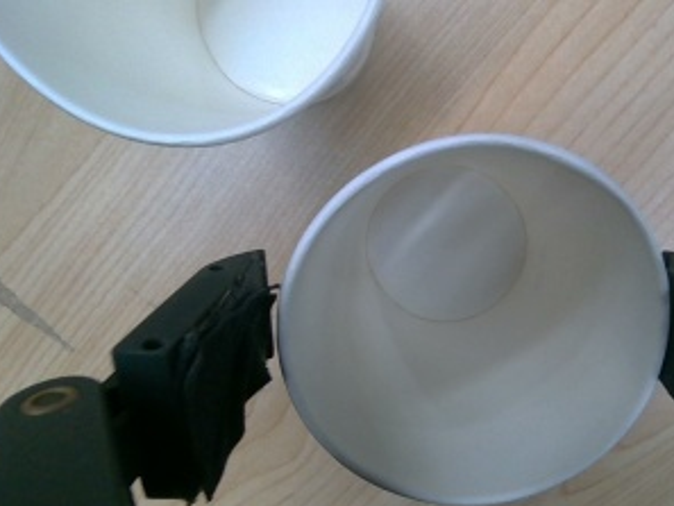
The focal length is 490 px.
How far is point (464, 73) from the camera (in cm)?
15.3
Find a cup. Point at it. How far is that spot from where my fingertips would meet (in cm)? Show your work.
Where the fingertips would meet: at (455, 300), depth ~ 11.2 cm
Cup: at (445, 300), depth ~ 16.9 cm
Forward = object depth - fingertip depth = 16.9 - 11.2 = 5.7 cm
Right of the fingertips ~ 0.2 cm
Down from the fingertips ~ 0.3 cm
Straight-line distance = sqrt(forward**2 + right**2 + down**2) = sqrt(5.7**2 + 0.2**2 + 0.3**2) = 5.7 cm
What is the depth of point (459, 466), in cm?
9.2
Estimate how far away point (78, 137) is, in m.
0.16
